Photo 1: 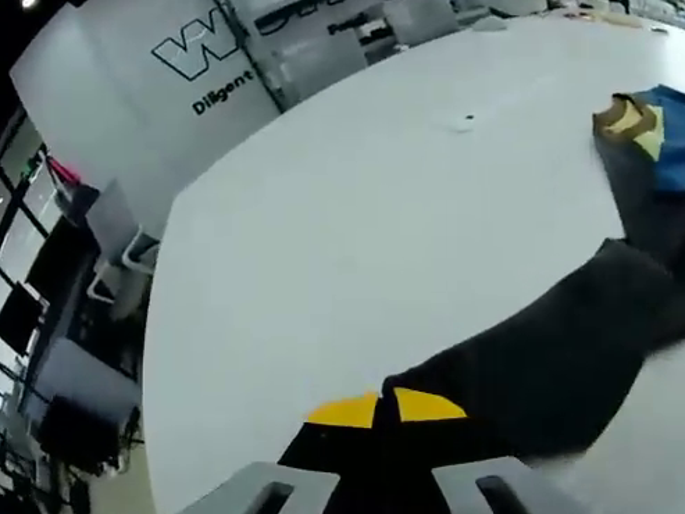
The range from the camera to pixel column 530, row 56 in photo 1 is 382mm.
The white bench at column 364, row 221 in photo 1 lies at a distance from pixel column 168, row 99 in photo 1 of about 2340mm.
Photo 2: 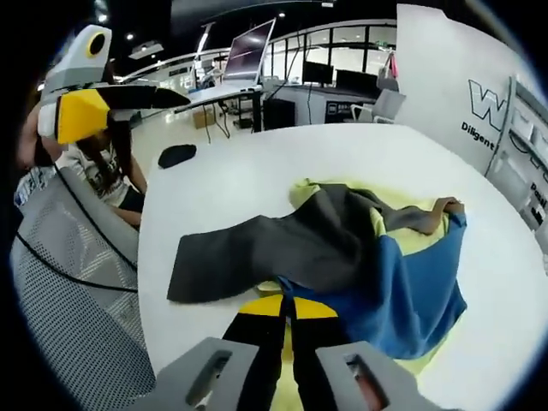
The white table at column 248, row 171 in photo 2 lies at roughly 311mm from the camera.
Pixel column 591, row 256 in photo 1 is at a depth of 131mm.
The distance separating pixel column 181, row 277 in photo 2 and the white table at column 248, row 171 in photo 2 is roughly 213mm.
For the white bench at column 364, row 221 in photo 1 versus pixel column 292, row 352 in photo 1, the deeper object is the white bench at column 364, row 221 in photo 1.
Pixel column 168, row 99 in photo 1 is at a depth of 1738mm.
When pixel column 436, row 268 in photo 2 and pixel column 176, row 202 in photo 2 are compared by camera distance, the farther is pixel column 176, row 202 in photo 2.
